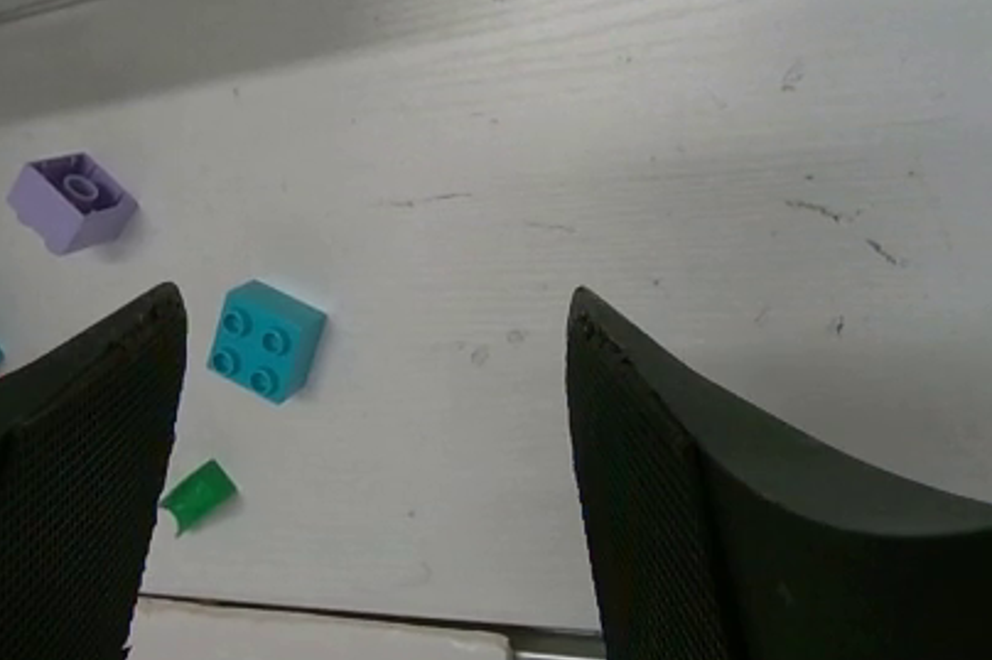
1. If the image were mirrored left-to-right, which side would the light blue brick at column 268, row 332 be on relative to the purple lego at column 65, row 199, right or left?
left
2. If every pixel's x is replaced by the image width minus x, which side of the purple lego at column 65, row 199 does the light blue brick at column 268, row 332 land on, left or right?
left
